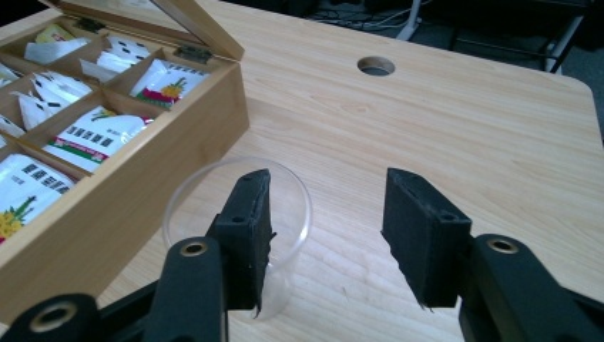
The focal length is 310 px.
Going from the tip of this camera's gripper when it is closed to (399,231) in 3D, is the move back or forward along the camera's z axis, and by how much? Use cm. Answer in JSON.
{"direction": "back", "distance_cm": 2.3}

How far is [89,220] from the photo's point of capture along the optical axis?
0.603ft

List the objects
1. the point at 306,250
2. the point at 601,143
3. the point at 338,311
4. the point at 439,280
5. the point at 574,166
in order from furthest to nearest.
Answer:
the point at 601,143 → the point at 574,166 → the point at 306,250 → the point at 338,311 → the point at 439,280

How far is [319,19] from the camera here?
1.998m

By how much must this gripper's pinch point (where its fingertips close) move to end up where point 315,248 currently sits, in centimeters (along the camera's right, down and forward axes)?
(0.2, 5.3, 12.4)

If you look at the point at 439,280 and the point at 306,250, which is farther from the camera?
the point at 306,250

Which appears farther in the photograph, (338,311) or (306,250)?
(306,250)

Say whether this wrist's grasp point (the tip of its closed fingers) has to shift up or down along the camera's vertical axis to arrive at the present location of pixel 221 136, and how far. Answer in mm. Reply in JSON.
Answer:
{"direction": "up", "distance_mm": 38}

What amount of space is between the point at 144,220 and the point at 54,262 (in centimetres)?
6.1

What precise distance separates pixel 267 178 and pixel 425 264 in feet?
0.172

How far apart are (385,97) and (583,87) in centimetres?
25.0

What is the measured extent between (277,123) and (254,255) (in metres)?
0.268

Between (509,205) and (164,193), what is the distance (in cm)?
28.5

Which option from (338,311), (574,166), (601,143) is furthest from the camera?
(601,143)

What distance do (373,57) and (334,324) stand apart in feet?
1.133

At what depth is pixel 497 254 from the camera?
62mm

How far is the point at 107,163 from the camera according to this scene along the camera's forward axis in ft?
0.631

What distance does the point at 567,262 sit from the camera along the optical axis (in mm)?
231

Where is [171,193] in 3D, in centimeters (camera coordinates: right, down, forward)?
(-10.3, 1.8, 24.5)

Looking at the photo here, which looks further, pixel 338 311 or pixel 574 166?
pixel 574 166

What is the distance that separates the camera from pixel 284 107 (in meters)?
0.349

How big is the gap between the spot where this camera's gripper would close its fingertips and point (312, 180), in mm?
169

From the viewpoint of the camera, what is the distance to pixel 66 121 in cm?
22.8

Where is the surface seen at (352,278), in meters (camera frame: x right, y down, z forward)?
(0.037, 0.077, 0.222)

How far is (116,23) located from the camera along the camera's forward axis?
0.299m

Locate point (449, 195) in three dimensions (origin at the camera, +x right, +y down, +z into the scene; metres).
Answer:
(0.129, 0.022, 0.270)

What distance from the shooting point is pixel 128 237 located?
218 millimetres
